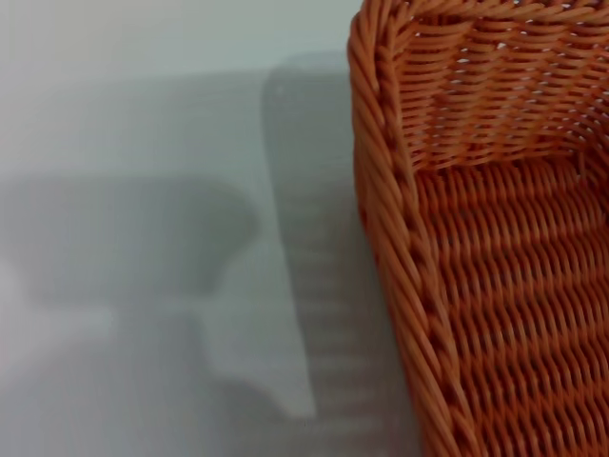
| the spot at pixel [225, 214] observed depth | 325 millimeters |
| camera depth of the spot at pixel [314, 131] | 361 millimeters |
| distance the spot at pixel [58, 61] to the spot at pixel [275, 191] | 144 millimeters |
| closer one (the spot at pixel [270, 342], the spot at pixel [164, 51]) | The spot at pixel [270, 342] |
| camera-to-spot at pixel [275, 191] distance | 339 millimeters |
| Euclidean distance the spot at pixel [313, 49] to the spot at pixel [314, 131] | 62 millimeters |
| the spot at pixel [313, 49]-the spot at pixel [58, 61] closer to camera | The spot at pixel [58, 61] |
